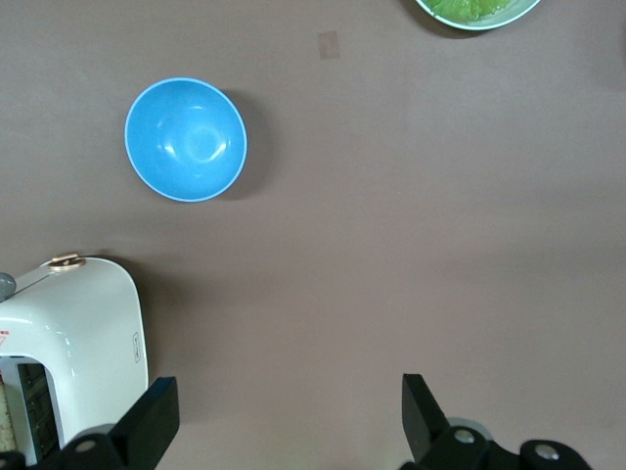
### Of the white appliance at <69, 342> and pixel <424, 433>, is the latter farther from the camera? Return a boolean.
False

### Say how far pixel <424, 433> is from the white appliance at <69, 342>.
About 38.2 centimetres.

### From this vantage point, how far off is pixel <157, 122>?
About 44.3 centimetres.

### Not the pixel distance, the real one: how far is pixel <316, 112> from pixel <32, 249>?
About 41.5 centimetres.

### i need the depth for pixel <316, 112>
About 47.0 centimetres.

